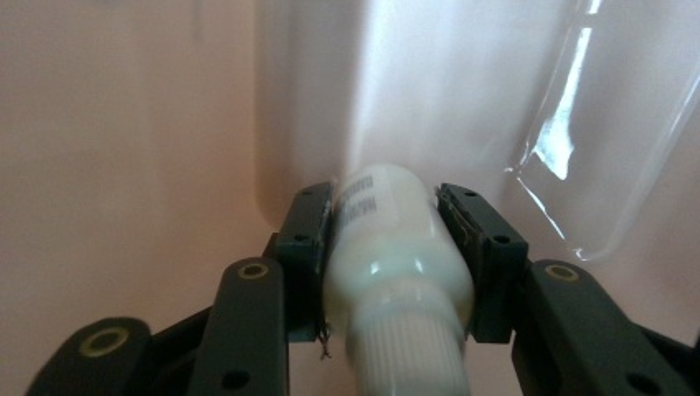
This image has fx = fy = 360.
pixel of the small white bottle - [397, 240]
